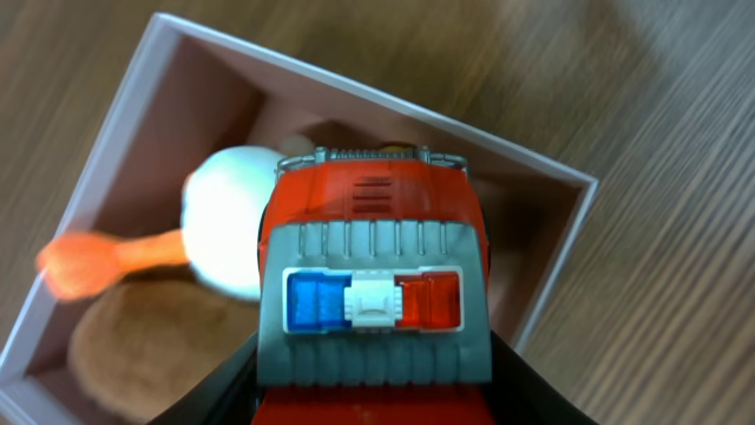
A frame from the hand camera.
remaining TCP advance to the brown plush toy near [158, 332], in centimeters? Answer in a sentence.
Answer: Along the gripper's pointing direction, the brown plush toy near [158, 332] lies ahead of the fingertips by 5 cm.
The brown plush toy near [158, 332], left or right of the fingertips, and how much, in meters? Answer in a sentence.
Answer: Laterally, the brown plush toy near [158, 332] lies away from the gripper tips by 0.09 m left.
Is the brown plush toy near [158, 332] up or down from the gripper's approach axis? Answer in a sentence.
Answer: In the gripper's frame, pointing straight at the brown plush toy near [158, 332] requires the gripper to move down.
